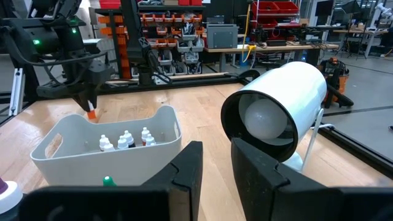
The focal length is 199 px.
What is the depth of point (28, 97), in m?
0.59
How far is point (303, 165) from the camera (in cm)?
32.3
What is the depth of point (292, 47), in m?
2.37
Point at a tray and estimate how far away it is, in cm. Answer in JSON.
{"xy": [73, 144], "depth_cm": 35.8}
